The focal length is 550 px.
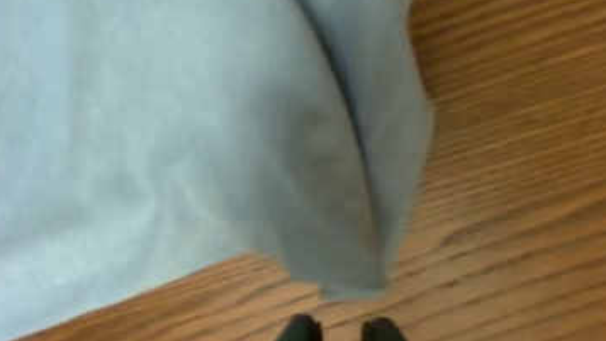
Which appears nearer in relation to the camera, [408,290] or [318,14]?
[318,14]

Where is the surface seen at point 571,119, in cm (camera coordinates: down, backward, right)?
(-1.7, -18.2, 9.2)

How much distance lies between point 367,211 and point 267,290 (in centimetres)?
5.2

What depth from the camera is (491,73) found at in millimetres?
177

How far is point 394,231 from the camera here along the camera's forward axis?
0.201m

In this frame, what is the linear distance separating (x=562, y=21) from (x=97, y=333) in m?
0.208

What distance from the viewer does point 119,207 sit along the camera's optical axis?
20.0 cm

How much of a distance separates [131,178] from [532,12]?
14.5 centimetres

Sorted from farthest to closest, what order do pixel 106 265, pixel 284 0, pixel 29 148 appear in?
1. pixel 106 265
2. pixel 29 148
3. pixel 284 0

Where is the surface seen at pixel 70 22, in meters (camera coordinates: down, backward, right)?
(-0.047, -0.175, -0.073)

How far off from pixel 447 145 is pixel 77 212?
132 millimetres

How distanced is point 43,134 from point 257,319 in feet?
0.341

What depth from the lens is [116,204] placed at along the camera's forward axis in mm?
199

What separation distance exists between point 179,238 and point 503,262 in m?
0.121

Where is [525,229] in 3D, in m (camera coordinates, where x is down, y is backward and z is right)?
(0.022, -0.200, 0.082)

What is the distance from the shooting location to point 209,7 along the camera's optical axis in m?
0.169

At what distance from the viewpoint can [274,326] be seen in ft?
0.730

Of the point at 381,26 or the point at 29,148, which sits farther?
the point at 29,148

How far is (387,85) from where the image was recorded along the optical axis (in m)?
0.179

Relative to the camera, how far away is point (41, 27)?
176mm

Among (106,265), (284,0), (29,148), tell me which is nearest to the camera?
(284,0)

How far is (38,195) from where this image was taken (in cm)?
19.8

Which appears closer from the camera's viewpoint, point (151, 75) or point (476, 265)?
point (151, 75)
